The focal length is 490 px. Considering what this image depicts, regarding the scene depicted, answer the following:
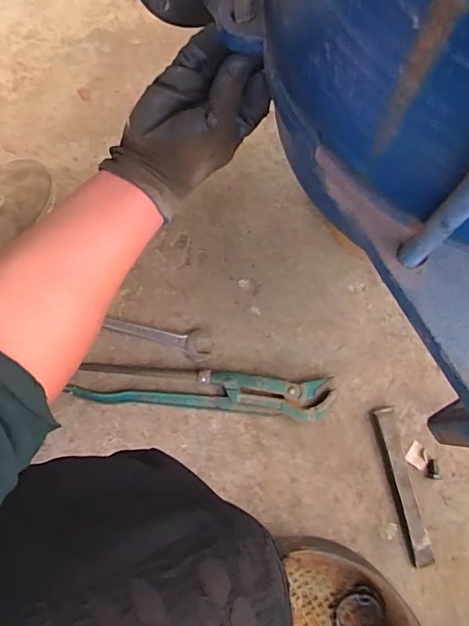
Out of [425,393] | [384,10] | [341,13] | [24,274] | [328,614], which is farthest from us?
[425,393]

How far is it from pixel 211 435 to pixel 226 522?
0.405 meters

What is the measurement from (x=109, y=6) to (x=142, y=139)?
56.9cm

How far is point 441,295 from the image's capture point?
1.079 feet

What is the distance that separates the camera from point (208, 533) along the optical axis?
0.899ft

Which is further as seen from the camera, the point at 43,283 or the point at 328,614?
the point at 328,614

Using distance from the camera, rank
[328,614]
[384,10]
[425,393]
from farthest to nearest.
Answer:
[425,393] > [328,614] > [384,10]

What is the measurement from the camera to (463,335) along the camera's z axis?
321 millimetres

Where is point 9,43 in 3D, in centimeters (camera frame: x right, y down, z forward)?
(-37.4, -44.8, 82.0)

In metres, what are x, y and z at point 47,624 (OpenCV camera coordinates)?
(-0.091, 0.152, 0.238)

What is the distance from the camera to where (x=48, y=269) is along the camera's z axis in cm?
37.2

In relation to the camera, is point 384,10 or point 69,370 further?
point 69,370

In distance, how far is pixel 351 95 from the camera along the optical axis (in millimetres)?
280

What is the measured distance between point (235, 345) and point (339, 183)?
39.2cm

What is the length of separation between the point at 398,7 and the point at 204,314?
53.2 centimetres

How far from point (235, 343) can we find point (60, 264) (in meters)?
0.366

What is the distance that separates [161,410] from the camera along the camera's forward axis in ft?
2.261

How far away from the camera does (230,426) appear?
0.686 meters

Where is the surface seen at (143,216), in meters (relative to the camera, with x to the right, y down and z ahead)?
(-0.078, -0.083, 0.422)

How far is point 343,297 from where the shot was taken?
2.374ft

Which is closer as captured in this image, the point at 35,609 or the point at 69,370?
the point at 35,609

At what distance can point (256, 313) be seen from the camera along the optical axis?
0.719 m

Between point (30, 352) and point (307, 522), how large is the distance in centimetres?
46.9
